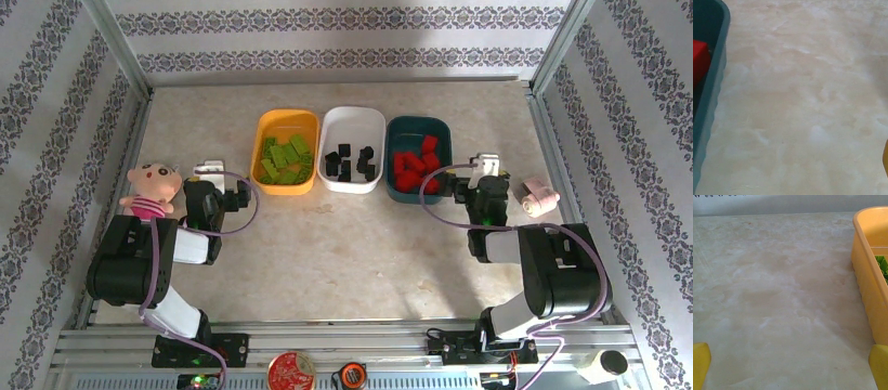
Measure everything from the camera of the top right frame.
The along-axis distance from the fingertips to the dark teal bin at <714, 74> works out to 6.3 centimeters.
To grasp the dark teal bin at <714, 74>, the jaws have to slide left.
